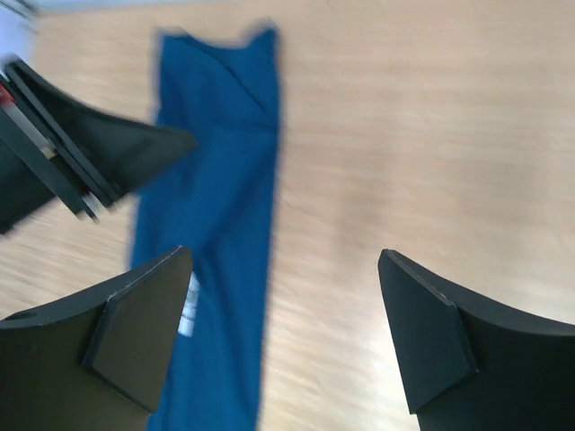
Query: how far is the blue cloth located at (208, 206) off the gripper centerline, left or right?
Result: Looks like 88 mm to the left.
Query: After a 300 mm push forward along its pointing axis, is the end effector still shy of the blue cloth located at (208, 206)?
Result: no
